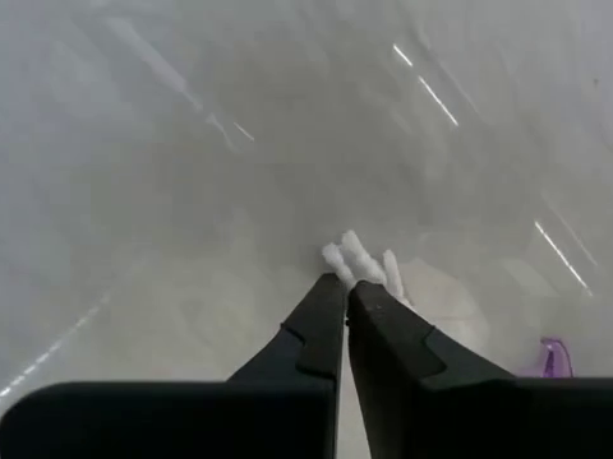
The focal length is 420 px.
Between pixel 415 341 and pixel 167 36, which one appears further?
pixel 167 36

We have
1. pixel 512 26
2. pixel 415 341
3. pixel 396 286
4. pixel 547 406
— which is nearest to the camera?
pixel 547 406

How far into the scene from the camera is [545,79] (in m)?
0.10

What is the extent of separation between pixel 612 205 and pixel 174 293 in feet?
0.39

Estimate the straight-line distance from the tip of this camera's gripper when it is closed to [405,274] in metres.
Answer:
0.02

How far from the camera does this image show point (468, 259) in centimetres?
11.2

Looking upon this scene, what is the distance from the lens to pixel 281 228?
11.0 centimetres

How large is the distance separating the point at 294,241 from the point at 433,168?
0.04 m

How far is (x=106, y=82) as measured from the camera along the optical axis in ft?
0.32

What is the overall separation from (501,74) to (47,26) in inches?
4.13

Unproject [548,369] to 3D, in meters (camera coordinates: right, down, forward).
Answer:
(0.073, 0.042, 0.123)

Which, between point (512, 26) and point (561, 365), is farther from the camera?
point (561, 365)

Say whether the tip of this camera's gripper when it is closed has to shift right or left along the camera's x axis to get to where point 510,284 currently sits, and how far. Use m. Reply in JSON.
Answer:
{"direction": "right", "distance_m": 0.044}

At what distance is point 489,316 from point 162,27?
0.372 ft

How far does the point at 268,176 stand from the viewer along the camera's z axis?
10.5 centimetres

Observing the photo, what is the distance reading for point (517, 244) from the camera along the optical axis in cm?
11.0

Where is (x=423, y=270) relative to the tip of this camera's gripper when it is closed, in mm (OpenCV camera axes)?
(19, -6, 4)

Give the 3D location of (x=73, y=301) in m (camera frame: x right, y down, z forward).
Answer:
(-0.067, 0.021, 0.119)

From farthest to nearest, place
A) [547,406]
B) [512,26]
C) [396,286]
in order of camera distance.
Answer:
[396,286] > [512,26] > [547,406]

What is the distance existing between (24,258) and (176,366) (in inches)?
2.06

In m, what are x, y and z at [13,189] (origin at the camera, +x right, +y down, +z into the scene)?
(-0.076, -0.010, 0.108)

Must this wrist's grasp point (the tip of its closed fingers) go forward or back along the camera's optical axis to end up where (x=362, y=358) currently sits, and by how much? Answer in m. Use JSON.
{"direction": "back", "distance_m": 0.021}

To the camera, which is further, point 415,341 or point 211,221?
point 211,221

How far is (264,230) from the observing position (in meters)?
0.11

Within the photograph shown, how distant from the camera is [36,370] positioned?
128 mm

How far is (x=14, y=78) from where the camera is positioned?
9.8 centimetres

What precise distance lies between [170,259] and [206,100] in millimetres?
44
